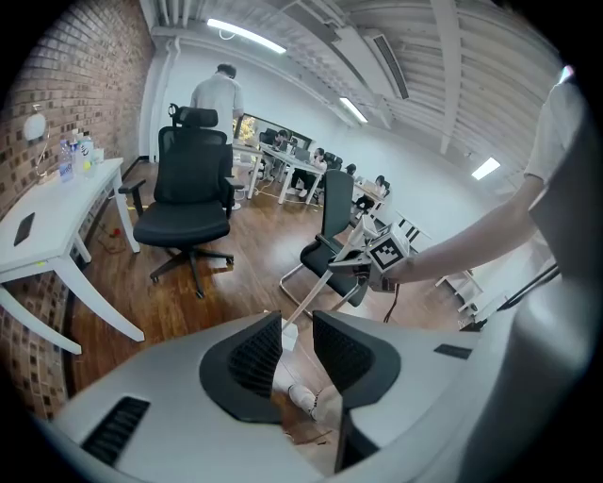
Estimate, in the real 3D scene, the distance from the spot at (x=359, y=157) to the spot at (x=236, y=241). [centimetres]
465 cm
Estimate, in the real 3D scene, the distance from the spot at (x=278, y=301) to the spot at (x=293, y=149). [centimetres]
264 cm
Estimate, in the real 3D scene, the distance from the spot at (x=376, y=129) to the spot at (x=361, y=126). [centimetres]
55 cm
